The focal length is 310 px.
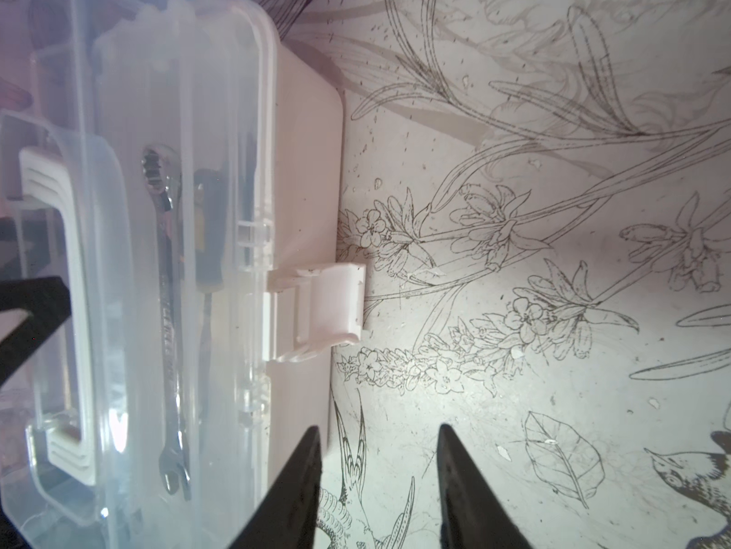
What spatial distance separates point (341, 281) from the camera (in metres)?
0.18

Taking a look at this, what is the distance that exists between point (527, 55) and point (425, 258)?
107 millimetres

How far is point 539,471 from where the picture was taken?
0.544ft

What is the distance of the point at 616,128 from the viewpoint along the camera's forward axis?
133mm

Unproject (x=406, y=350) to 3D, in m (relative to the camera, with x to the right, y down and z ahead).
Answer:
(0.026, 0.045, 0.195)

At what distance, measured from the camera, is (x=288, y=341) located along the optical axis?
0.15m

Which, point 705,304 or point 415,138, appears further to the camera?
point 415,138

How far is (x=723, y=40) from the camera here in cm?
11.4

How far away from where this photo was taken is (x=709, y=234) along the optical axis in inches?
4.83

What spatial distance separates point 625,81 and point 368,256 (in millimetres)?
149

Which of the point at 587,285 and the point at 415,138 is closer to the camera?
the point at 587,285

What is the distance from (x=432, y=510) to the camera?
0.656 feet

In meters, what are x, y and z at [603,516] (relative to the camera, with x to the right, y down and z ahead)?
(0.121, 0.114, 0.154)

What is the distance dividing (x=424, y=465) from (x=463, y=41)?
0.23m

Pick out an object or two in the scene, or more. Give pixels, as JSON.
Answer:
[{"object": "combination wrench", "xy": [167, 304]}, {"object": "white latch", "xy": [326, 309]}]

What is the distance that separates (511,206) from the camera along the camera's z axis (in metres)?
0.16

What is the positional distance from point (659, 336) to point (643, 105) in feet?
0.31
